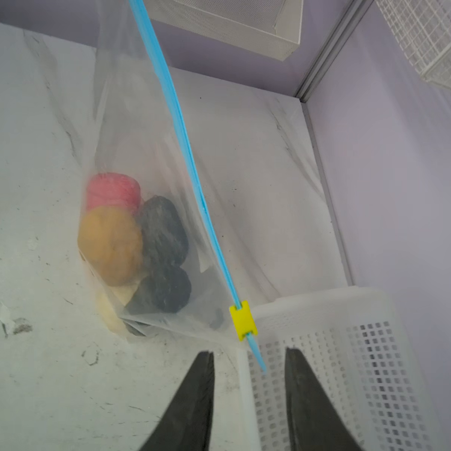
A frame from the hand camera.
Is the target, the white perforated basket at 342,324, left or right of where the fingers are? Tell me briefly.
Right, no doubt.
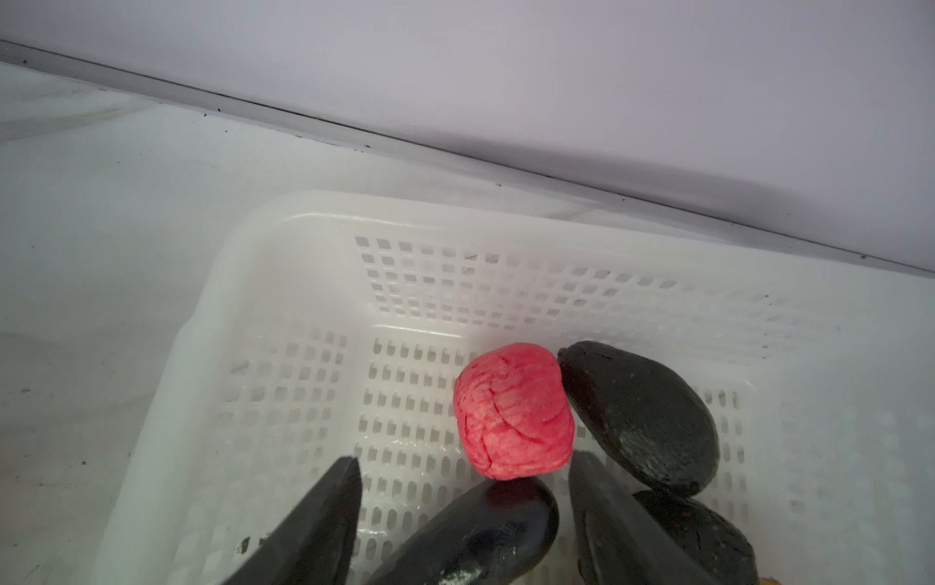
Is the target, the basket at 358,293, left or right of where the fingers are? Tell me briefly.
Left, no doubt.
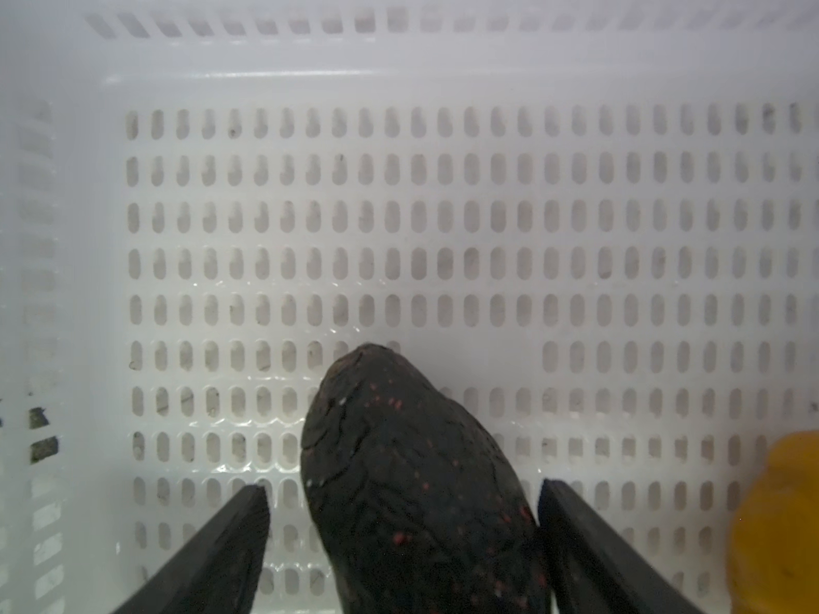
Is the target, the white basket at 583,197, left or right of where the fingers are? Tell me briefly.
Right, no doubt.
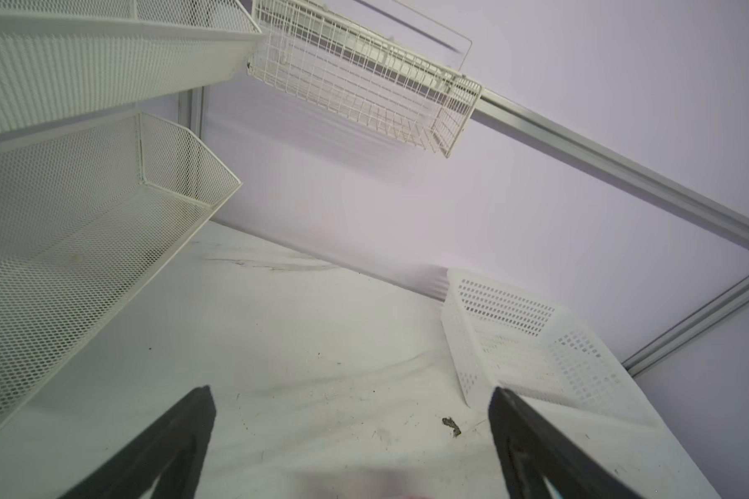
Is the target, the white basket at 88,200, left or right of where the fingers are? Tell me briefly.
Left, no doubt.
